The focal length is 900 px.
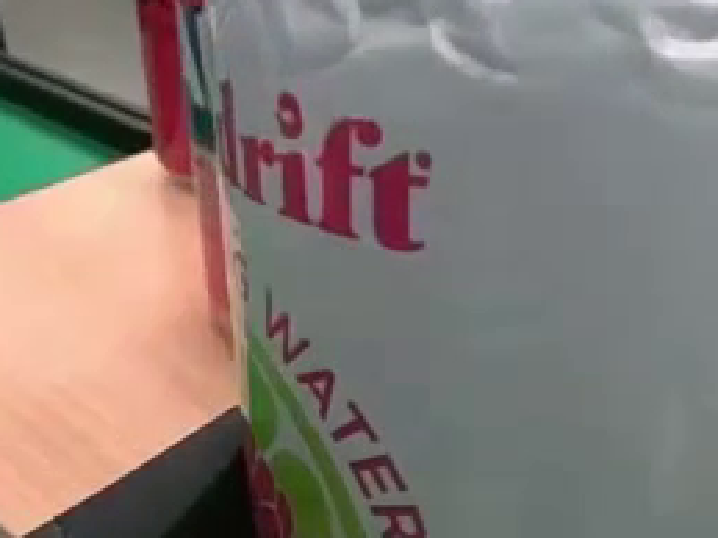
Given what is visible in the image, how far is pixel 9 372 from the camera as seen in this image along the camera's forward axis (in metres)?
0.25

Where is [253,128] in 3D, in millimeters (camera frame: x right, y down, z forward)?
(-7, -10, 68)

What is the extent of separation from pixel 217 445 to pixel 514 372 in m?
0.04

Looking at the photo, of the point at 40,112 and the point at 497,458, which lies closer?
the point at 497,458

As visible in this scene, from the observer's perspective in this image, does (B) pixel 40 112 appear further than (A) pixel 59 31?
No

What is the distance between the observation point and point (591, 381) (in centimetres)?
6.2

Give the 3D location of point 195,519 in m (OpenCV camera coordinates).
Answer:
(-0.014, 0.022, 0.079)

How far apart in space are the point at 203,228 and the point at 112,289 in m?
0.05

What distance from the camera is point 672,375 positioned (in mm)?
62

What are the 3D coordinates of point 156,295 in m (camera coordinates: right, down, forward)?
(-0.061, 0.008, 0.286)

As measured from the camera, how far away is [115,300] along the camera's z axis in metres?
0.28

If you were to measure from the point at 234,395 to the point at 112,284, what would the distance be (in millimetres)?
72

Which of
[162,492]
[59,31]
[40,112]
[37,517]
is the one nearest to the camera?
[162,492]

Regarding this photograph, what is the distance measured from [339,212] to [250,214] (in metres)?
0.01

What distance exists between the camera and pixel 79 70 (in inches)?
118.83

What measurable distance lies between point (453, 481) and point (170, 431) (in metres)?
0.17

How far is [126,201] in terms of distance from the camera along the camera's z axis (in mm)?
342

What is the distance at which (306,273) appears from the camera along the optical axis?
68 millimetres

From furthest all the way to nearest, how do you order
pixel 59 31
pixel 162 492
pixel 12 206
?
1. pixel 59 31
2. pixel 12 206
3. pixel 162 492

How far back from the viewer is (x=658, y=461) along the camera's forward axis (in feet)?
0.21

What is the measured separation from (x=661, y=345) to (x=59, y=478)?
7.35 inches

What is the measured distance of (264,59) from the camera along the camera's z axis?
64 millimetres
